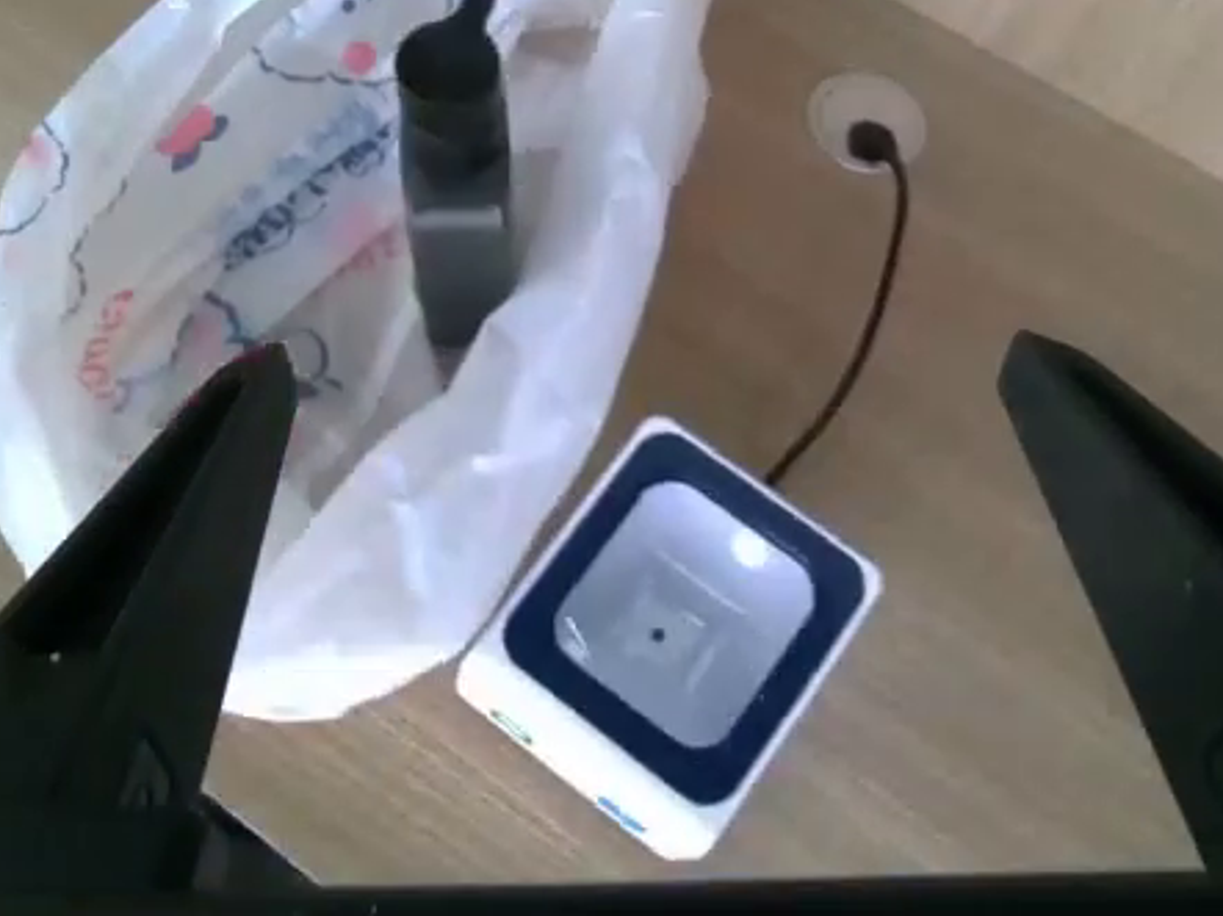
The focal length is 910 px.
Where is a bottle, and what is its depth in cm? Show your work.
Pixel: (455, 156)
Endpoints: (403, 174), (511, 165)
Size in pixels = sqrt((511 - 403)^2 + (174 - 165)^2) = 108 px
Actual size ≈ 3.5 cm
Depth = focal length * actual size / size in pixels = 910 * 3.5 / 108 = 29.5 cm
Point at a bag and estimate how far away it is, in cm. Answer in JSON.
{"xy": [197, 228], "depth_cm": 35.9}
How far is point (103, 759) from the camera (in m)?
0.07
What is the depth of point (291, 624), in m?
0.26
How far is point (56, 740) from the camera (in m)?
0.07
